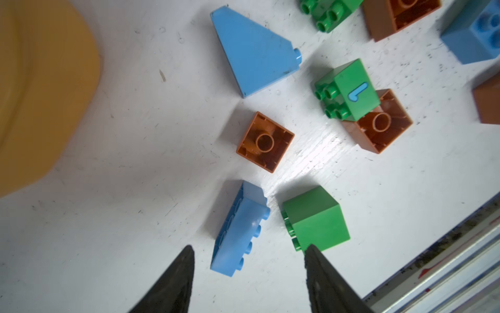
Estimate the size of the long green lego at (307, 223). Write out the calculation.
Real size ~ 4.3 cm
Edge pixels: (288, 232), (341, 209)
Size in pixels = sqrt((341 - 288)**2 + (232 - 209)**2) = 58 px
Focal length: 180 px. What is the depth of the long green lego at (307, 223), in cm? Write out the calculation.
Distance = focal length * real size / size in pixels = 180 * 4.3 / 58 = 13.3 cm
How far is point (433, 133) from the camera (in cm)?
15.4
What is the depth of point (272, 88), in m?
0.140
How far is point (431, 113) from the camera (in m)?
0.150
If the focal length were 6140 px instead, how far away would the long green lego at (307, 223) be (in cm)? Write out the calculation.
Distance = focal length * real size / size in pixels = 6140 * 4.3 / 58 = 455.2 cm
